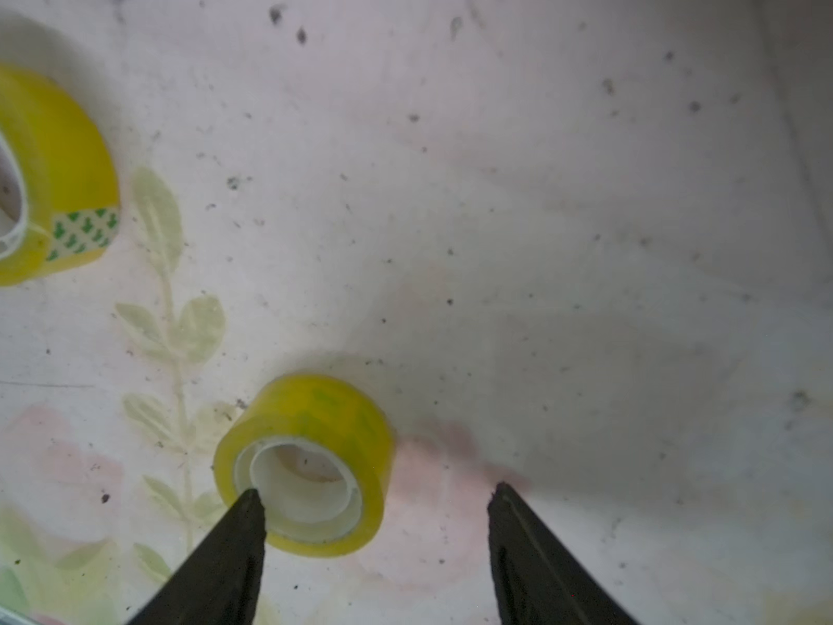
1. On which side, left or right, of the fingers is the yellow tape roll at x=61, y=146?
left
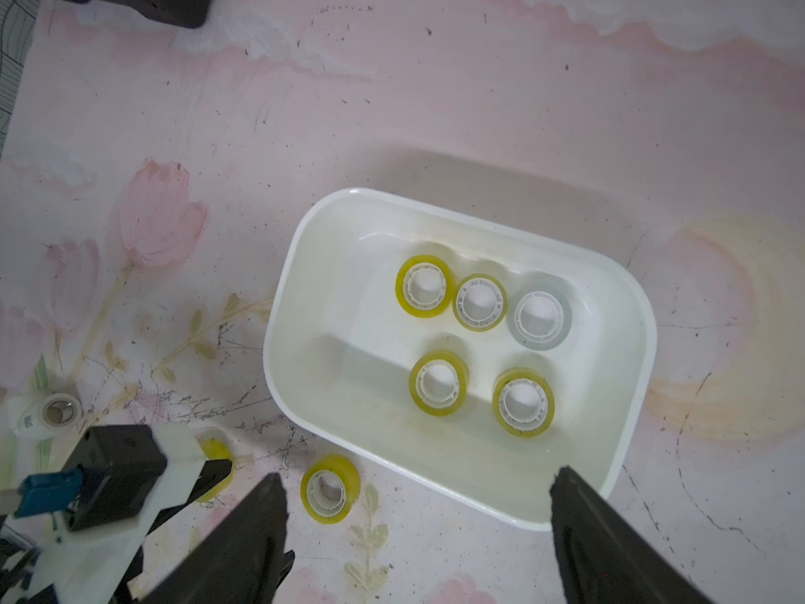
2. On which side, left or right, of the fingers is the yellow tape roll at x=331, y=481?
left
